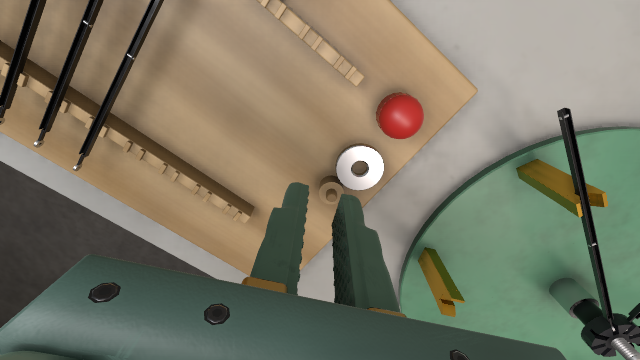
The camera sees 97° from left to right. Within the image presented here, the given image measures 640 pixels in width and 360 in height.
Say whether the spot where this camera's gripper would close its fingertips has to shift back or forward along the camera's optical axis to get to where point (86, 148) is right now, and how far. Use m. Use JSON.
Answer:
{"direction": "forward", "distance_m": 0.036}

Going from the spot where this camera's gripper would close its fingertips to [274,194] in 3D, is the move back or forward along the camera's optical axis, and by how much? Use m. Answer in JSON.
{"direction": "forward", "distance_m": 0.067}

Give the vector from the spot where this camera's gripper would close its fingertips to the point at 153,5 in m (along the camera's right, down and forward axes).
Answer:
(-0.091, -0.108, 0.002)

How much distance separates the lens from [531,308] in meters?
0.277

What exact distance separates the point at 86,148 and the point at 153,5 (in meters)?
0.103

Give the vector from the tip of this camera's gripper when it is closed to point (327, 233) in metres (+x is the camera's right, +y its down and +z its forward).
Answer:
(0.006, 0.031, 0.082)

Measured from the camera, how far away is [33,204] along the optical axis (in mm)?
1170

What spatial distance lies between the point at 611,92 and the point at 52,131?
0.398 meters

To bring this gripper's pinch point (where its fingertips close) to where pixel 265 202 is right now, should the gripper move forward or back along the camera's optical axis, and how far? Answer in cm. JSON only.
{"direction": "forward", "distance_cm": 7.0}

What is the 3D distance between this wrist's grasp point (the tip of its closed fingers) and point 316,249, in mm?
99

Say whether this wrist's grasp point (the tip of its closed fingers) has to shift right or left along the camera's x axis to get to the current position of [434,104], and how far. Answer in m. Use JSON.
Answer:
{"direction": "right", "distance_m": 0.076}

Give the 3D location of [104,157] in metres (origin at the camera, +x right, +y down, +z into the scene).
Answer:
(-0.158, -0.016, 0.209)

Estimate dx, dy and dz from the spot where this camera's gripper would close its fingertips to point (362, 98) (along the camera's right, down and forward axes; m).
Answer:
(0.028, -0.068, 0.037)

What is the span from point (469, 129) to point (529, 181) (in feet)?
0.183

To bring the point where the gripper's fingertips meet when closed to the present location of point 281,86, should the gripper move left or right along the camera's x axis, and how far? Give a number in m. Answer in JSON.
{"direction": "left", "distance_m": 0.026}

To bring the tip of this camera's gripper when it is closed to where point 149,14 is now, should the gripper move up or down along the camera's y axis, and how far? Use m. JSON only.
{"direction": "up", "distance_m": 0.104}

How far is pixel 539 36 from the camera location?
0.621ft

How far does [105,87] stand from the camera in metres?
0.188

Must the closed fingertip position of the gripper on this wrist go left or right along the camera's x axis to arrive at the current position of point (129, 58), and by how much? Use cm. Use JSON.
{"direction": "left", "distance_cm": 11.1}

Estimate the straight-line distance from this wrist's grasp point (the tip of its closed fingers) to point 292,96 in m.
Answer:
0.080
